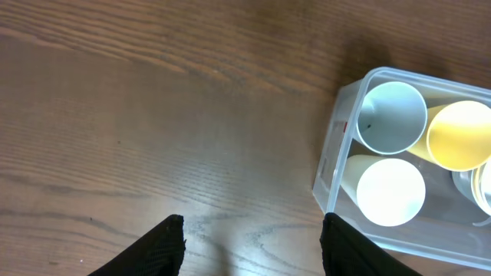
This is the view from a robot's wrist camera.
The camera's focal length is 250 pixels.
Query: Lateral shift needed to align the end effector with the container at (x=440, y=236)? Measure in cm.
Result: Just about 29.3 centimetres to the right.
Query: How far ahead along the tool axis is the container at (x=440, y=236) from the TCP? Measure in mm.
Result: The container at (x=440, y=236) is 199 millimetres ahead.
